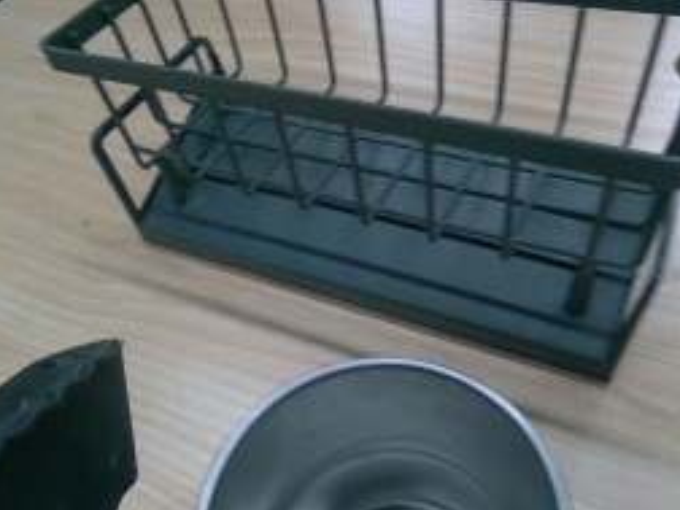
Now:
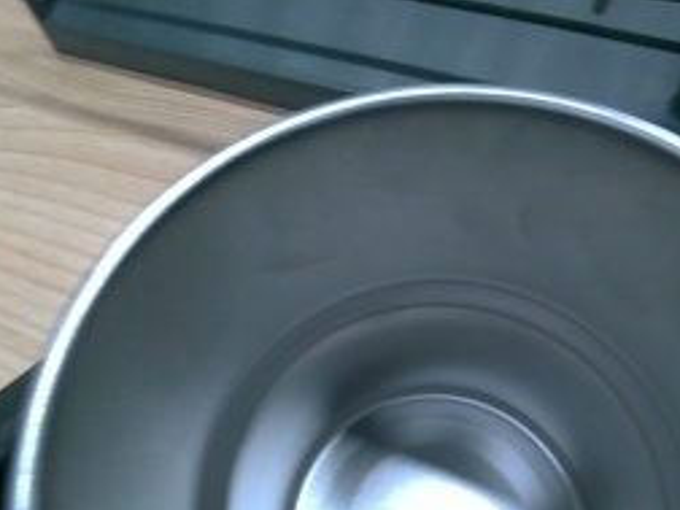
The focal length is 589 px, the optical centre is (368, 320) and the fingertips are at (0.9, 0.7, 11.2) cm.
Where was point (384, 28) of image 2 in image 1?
[376, 245]
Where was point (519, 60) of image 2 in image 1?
[467, 270]
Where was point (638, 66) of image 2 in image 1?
[542, 276]
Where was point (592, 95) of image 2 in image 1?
[513, 299]
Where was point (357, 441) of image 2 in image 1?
out of view
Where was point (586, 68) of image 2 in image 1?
[510, 278]
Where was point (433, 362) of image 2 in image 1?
[397, 481]
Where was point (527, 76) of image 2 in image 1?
[473, 281]
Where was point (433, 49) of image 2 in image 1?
[409, 260]
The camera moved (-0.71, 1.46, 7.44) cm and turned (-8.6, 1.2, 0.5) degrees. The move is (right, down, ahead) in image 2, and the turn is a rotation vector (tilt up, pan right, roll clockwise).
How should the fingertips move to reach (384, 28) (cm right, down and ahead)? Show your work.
Match in image 1: (376, 245)
Lens distortion: small
Without the rotation = (376, 245) rotated by (8.6, -1.2, -0.5) degrees = (363, 153)
Shift in y = 153 − 28 = 125 px
Pixels from centre = 153 − 320 = -167 px
Depth = (focal length × move down − pixels from centre × move ahead) ÷ shift = (589 × 1.46 − (-167) × 7.44) ÷ 125 = (859.94 − (-1242.48)) ÷ 125 = 2102.42 ÷ 125 = 16.8 cm
Right of the camera = (x − centre x) × depth ÷ focal length = (384 − 368) × 16.8 ÷ 589 = 0.5 cm
Down from the camera = (y − centre y) × depth ÷ focal length = (28 − 320) × 16.8 ÷ 589 = -8.3 cm
From the fingertips = (right, down, depth) − fingertips = (0.5, -8.3, 16.8) − (0.9, 0.7, 11.2) = (-0.4, -9.0, 5.6) cm
If I closed now, would that point be between the fingertips? no
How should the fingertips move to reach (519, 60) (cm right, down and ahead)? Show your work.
Match in image 1: (467, 270)
Lens distortion: small
Without the rotation = (467, 270) rotated by (8.6, -1.2, -0.5) degrees = (456, 179)
Shift in y = 179 − 60 = 119 px
Pixels from centre = 179 − 320 = -141 px
Depth = (focal length × move down − pixels from centre × move ahead) ÷ shift = (589 × 1.46 − (-141) × 7.44) ÷ 119 = (859.94 − (-1049.04)) ÷ 119 = 1908.98 ÷ 119 = 16.0 cm
Right of the camera = (x − centre x) × depth ÷ focal length = (519 − 368) × 16.0 ÷ 589 = 4.1 cm
Down from the camera = (y − centre y) × depth ÷ focal length = (60 − 320) × 16.0 ÷ 589 = -7.1 cm
From the fingertips = (right, down, depth) − fingertips = (4.1, -7.1, 16.0) − (0.9, 0.7, 11.2) = (3.2, -7.8, 4.8) cm
If I closed now, would that point be between the fingertips? no
